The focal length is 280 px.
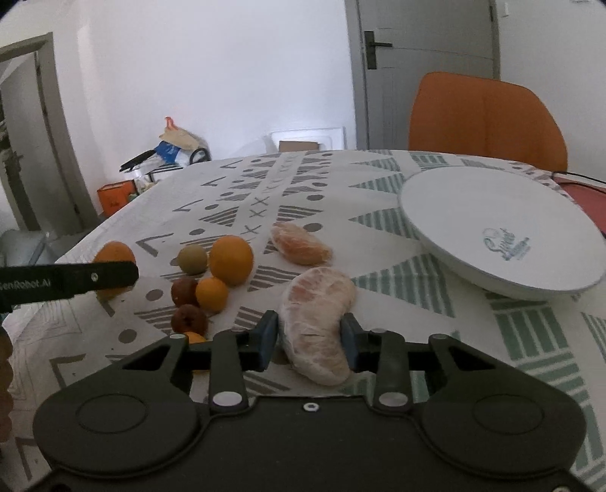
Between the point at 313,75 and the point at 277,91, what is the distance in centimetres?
23.7

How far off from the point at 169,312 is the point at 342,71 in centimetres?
159.5

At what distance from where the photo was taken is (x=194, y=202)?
355 mm

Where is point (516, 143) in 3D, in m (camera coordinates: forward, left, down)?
(0.570, -0.548, -0.287)

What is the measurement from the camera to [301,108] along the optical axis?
5.020 ft

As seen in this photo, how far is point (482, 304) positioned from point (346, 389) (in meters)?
0.11

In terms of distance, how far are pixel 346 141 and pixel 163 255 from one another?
153.4 centimetres

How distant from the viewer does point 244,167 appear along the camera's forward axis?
0.46 m

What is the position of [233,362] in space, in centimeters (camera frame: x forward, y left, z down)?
(7.4, 2.2, 3.2)

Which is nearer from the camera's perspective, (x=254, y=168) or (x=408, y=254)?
(x=408, y=254)

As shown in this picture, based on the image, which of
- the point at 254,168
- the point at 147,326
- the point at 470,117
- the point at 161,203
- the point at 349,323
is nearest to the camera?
the point at 349,323

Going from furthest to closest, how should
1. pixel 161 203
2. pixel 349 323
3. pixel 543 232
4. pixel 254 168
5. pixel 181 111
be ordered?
pixel 181 111
pixel 254 168
pixel 161 203
pixel 543 232
pixel 349 323

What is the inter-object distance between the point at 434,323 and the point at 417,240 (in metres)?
0.09

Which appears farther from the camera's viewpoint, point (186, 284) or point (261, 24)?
point (261, 24)

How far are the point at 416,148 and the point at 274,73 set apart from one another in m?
1.25

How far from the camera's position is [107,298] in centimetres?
21.4

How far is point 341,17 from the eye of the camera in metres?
1.16

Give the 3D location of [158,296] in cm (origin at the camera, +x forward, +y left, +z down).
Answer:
(21.3, 13.0, 3.9)

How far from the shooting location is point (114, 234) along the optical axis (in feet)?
1.04

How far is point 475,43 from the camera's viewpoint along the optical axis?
1.06m

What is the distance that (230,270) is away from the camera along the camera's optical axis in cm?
20.2

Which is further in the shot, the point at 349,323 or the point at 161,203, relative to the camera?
the point at 161,203

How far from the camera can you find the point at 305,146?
161.8cm
